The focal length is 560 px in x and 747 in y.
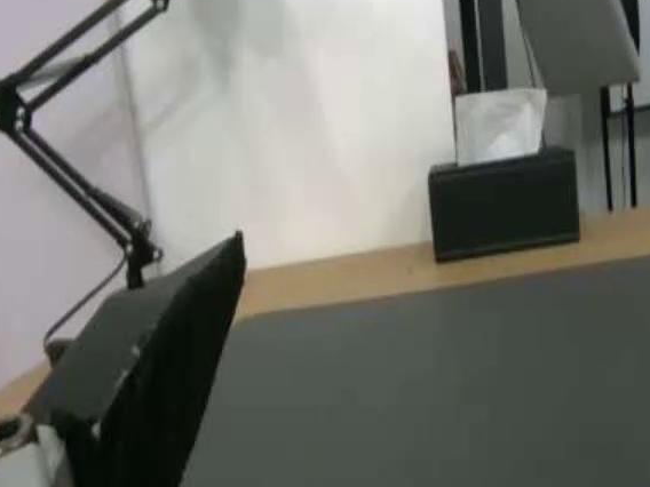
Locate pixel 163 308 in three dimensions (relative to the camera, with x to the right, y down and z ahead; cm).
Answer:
(-2.8, 0.9, 10.3)

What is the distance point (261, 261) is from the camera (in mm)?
974

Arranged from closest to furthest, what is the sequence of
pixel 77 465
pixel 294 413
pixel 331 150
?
pixel 77 465
pixel 294 413
pixel 331 150

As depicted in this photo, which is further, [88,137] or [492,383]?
[88,137]

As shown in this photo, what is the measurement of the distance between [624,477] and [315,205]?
2.313 ft

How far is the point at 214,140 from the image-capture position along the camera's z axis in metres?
0.967

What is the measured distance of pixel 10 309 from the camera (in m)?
1.035

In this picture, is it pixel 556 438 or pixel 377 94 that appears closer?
pixel 556 438

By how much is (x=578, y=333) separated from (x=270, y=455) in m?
0.260

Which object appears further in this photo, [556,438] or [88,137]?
[88,137]

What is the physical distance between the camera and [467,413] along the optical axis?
372 mm

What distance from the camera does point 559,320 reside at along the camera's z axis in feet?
1.559

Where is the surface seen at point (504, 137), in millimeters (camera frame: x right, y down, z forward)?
(253, -113, 761)

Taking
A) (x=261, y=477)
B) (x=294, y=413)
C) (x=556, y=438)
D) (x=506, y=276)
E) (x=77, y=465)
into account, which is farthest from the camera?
(x=506, y=276)

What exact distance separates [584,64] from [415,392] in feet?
5.996

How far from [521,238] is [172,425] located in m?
0.683

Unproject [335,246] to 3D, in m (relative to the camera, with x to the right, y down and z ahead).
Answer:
(0.022, 0.004, 0.943)

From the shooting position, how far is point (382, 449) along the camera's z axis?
35.9 cm

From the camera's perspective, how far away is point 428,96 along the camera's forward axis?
883mm

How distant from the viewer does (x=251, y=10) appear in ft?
3.052

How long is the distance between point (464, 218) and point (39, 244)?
2.337ft

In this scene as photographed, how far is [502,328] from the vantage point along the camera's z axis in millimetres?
488

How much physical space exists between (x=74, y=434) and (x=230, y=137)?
89.8cm
